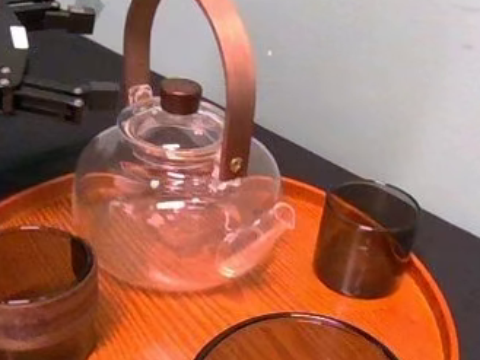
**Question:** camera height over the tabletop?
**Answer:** 25 centimetres.

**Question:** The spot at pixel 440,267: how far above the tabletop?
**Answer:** 0 centimetres.

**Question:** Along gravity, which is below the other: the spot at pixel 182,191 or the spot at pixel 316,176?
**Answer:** The spot at pixel 316,176.

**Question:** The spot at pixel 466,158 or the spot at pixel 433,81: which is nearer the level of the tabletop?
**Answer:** The spot at pixel 466,158.

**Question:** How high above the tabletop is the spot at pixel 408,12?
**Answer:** 15 centimetres.

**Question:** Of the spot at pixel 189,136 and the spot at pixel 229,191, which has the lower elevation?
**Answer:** The spot at pixel 229,191.

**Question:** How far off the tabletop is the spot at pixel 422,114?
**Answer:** 8 centimetres.

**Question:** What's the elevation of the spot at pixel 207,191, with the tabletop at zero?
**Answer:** 8 centimetres.

